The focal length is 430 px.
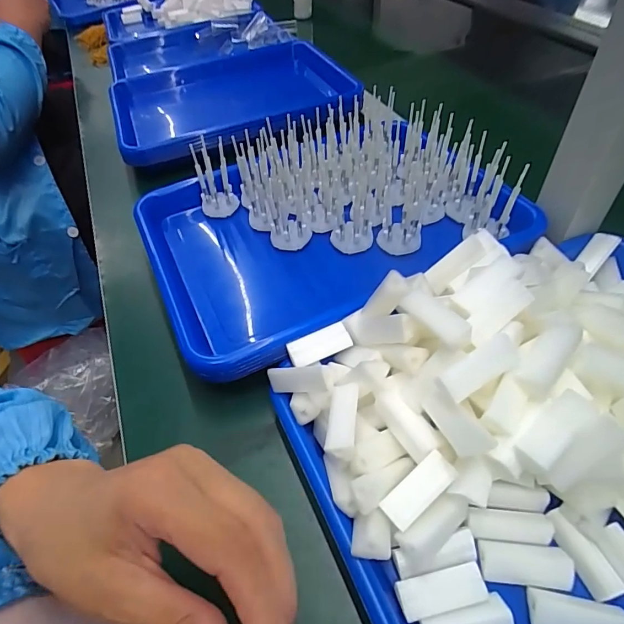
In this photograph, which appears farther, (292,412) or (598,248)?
(598,248)

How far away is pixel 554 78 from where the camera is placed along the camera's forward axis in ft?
2.318

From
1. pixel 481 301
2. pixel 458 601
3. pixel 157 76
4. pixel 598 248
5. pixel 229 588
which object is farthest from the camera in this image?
pixel 157 76

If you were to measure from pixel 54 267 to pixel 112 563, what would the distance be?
2.888ft

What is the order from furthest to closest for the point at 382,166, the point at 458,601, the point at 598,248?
1. the point at 382,166
2. the point at 598,248
3. the point at 458,601

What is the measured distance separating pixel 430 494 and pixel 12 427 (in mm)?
235

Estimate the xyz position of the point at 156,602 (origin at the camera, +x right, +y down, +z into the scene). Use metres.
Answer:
(-0.059, 0.110, 0.160)

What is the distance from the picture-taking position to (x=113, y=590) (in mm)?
161

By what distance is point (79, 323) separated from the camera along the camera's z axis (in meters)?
1.044

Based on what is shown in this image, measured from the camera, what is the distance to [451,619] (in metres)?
0.223

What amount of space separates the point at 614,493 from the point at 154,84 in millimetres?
797

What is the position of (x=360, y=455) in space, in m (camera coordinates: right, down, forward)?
(0.028, 0.083, 0.249)

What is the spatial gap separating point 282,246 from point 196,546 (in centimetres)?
29.4

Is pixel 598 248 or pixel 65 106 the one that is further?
pixel 65 106

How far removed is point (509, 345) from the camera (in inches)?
9.44

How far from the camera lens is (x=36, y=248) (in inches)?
33.26

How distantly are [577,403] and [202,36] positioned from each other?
994mm

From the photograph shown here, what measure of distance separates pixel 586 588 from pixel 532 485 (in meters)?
0.054

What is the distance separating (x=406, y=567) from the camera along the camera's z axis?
24.2 centimetres

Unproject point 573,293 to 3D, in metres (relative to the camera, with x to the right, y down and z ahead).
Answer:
(0.182, -0.013, 0.309)

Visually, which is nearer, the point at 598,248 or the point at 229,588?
the point at 229,588

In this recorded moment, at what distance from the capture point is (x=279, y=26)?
0.813 meters

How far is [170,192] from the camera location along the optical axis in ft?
1.478
